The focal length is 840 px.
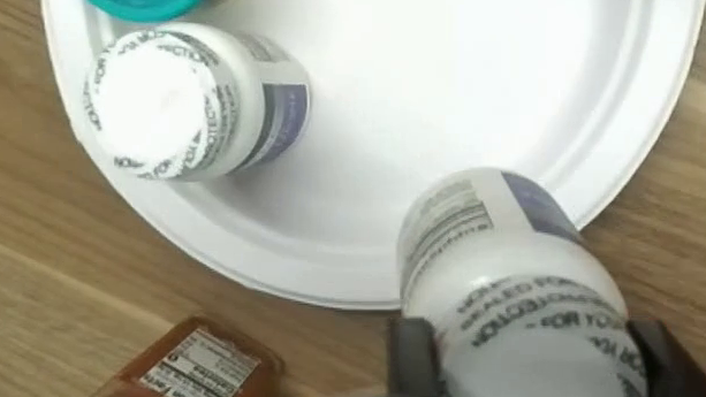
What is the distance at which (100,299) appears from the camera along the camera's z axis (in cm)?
33.7

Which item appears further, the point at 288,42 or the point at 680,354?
the point at 288,42

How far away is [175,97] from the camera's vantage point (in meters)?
0.227

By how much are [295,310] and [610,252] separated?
0.118m

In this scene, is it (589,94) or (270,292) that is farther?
(270,292)

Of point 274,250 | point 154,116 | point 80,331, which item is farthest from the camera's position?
point 80,331

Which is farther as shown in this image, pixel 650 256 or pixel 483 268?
pixel 650 256

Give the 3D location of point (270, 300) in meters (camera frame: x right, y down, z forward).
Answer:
(-0.032, 0.040, 0.323)

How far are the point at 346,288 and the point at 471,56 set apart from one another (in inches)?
3.56

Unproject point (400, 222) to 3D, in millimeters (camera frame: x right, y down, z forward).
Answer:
(17, 9, 298)

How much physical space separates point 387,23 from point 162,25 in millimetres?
87

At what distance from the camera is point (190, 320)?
314mm

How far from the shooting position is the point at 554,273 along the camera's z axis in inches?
6.18

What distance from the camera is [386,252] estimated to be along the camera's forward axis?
295 mm

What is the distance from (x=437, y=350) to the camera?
0.153 m

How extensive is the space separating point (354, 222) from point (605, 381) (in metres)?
0.161

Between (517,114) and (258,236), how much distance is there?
100 millimetres

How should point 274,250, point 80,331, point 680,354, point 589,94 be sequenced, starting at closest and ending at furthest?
point 680,354
point 589,94
point 274,250
point 80,331

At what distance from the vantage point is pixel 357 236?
0.298 m

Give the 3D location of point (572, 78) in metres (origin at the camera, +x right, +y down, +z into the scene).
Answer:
(0.073, -0.040, 0.282)

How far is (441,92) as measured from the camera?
294 millimetres

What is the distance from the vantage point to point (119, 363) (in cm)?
34.1

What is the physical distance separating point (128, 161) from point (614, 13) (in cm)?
15.9
